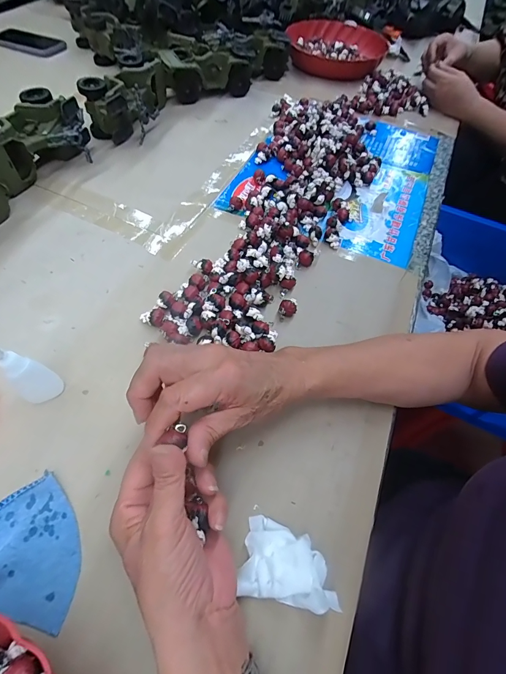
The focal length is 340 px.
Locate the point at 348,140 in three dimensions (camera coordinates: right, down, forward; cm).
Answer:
(15.9, -32.6, 57.1)

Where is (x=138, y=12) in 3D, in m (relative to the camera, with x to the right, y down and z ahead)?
(-0.228, -0.646, 0.685)

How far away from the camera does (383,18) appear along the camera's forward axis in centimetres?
96.1

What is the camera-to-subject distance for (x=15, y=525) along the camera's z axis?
0.903ft

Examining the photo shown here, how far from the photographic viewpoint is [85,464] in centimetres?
30.6

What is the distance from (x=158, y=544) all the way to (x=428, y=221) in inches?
22.43

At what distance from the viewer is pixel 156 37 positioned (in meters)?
0.705

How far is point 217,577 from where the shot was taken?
8.95 inches

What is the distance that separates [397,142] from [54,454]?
2.417 ft

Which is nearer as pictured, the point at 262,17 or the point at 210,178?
the point at 210,178

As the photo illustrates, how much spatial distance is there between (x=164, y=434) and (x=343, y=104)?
72.6cm

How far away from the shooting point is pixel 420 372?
0.333 m

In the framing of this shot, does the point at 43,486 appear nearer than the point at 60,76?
Yes

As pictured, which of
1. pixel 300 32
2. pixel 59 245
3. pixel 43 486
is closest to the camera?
pixel 43 486

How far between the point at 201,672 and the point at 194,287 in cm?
33.0

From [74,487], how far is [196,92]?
731 mm

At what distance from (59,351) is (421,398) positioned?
381mm

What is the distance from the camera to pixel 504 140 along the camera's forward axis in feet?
2.354

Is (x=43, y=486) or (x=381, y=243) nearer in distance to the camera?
(x=43, y=486)

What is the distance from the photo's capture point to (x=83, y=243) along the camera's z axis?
1.521 ft

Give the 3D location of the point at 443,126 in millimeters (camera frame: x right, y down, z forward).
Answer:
(396, -437, 714)

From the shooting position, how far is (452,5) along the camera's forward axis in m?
1.005

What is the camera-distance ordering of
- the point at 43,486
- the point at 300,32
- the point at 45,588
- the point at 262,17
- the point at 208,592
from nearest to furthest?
1. the point at 208,592
2. the point at 45,588
3. the point at 43,486
4. the point at 262,17
5. the point at 300,32
